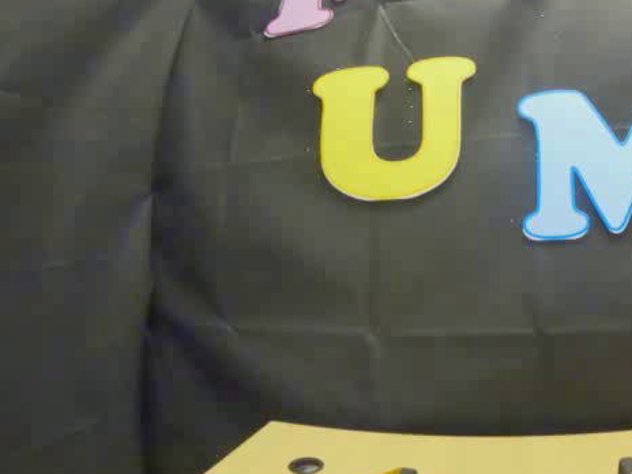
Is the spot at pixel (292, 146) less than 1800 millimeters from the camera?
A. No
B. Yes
B.
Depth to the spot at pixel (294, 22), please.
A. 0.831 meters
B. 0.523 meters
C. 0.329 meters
A.
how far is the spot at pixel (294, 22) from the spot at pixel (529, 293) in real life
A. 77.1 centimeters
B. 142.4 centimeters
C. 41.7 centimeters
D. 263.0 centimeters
A.
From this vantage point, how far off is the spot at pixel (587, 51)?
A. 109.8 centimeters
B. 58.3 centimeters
B.
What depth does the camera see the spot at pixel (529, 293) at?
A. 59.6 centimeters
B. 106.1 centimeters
A.
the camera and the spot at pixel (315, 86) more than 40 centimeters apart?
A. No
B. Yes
B.
